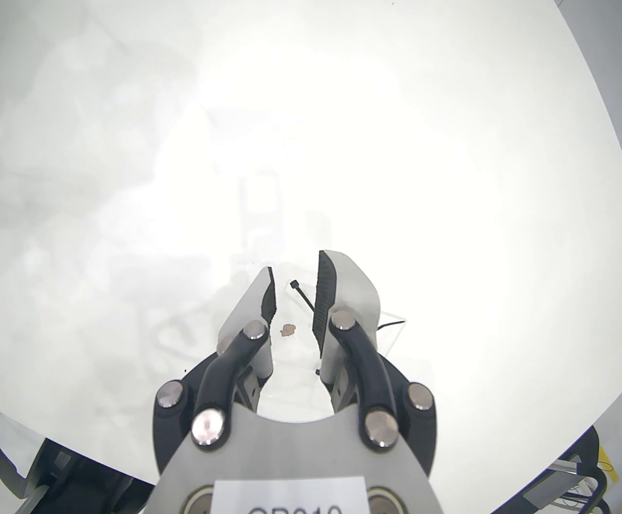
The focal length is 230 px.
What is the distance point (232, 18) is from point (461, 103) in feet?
0.575

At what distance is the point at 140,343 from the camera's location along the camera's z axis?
187 mm

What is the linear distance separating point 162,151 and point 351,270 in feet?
0.477

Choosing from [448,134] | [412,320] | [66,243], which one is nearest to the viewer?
[66,243]

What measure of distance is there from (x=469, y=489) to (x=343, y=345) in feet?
1.505

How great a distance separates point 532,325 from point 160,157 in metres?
0.393

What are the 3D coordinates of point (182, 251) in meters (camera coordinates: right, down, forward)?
(-0.090, 0.002, 0.175)

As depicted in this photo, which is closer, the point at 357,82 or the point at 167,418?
the point at 167,418

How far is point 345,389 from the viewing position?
77 millimetres

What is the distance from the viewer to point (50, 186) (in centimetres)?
14.8

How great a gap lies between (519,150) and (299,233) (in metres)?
0.207

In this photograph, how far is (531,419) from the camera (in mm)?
299

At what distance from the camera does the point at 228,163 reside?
0.164 meters

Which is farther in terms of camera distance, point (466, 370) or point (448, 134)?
point (466, 370)

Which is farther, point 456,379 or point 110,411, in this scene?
point 456,379

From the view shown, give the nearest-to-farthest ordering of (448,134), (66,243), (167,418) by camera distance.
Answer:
(167,418) → (66,243) → (448,134)

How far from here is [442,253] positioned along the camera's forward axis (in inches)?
8.30

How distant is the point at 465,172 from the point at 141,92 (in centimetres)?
24.5

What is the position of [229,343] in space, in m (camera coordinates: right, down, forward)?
(-0.026, 0.032, 0.080)

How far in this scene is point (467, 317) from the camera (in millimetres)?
234

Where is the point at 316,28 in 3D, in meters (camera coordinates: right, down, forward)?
(0.007, -0.145, 0.150)

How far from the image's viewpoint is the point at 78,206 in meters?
0.155

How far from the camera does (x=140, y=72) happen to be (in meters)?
0.141
